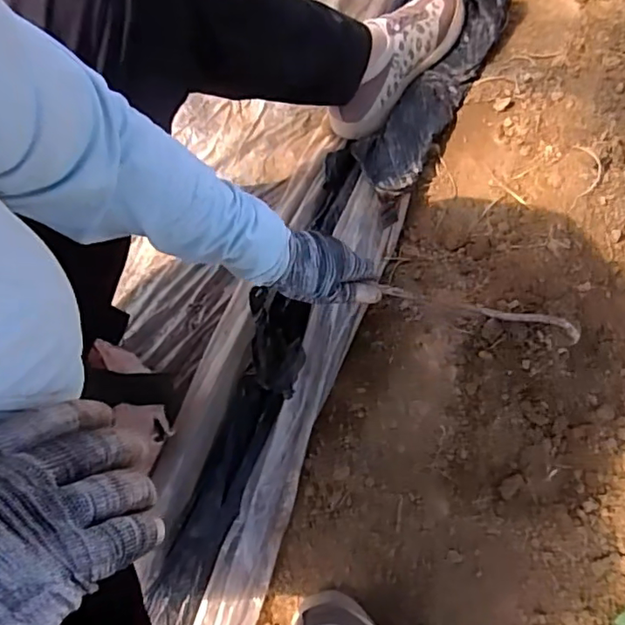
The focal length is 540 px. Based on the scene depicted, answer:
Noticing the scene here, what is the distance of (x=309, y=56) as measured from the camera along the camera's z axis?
62.4 centimetres

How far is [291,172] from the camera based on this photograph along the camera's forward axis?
77.5 cm

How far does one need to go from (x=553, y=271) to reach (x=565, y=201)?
0.096 metres

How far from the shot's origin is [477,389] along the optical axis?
1.929 ft

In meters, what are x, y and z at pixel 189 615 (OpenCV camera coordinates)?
(-0.132, 0.340, 0.612)

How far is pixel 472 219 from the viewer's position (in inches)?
27.11

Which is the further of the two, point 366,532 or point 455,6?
point 455,6

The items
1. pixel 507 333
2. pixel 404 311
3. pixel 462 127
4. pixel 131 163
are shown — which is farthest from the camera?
pixel 462 127

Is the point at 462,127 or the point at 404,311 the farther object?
the point at 462,127

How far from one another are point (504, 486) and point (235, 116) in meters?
0.597

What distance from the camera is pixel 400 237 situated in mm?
716

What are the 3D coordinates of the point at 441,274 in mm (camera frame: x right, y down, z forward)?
(165, -46, 668)

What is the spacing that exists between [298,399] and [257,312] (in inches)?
4.61

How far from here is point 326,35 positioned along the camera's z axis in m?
0.629

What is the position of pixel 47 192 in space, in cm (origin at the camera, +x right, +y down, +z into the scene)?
(-15.7, -7.1, 36.8)

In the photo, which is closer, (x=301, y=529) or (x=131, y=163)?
(x=131, y=163)

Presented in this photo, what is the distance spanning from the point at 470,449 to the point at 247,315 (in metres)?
0.317

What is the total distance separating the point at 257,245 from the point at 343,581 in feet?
1.237

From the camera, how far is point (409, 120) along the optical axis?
0.738 metres

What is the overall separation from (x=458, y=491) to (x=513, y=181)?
0.394 metres

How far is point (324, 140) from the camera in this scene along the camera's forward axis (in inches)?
30.71

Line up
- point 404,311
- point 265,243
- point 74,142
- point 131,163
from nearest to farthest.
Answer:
point 74,142
point 131,163
point 265,243
point 404,311

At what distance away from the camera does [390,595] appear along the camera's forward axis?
22.24 inches
